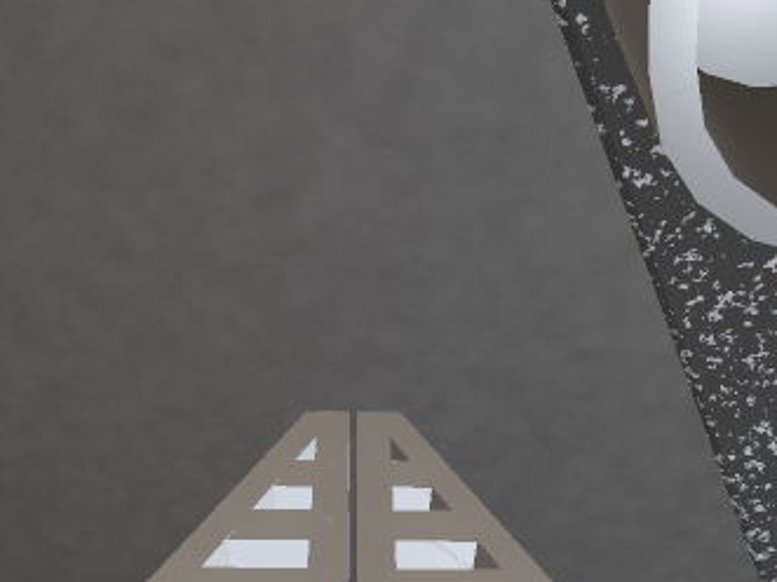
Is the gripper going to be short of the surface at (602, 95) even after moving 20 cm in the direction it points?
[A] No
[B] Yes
A
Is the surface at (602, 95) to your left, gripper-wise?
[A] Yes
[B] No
B
